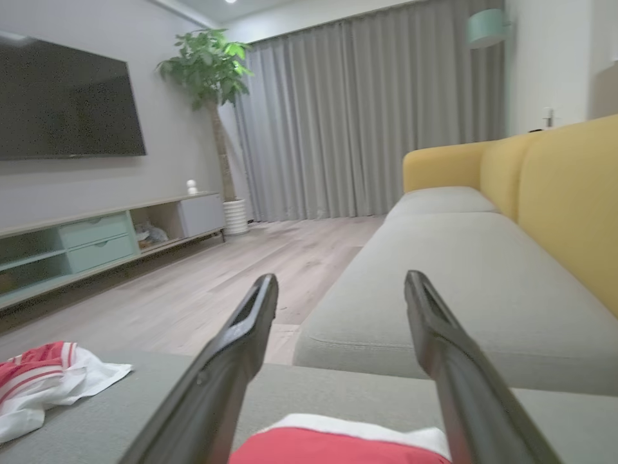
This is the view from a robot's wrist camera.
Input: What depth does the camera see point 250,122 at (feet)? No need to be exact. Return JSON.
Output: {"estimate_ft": 13}
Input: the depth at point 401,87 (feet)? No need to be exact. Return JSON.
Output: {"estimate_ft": 11}
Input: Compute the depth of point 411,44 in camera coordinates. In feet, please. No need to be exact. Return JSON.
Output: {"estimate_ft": 11}
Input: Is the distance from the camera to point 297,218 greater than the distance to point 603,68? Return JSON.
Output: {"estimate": true}
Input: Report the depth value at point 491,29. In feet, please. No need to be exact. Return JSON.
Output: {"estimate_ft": 8}
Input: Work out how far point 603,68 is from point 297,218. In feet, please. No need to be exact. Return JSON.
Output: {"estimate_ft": 10}
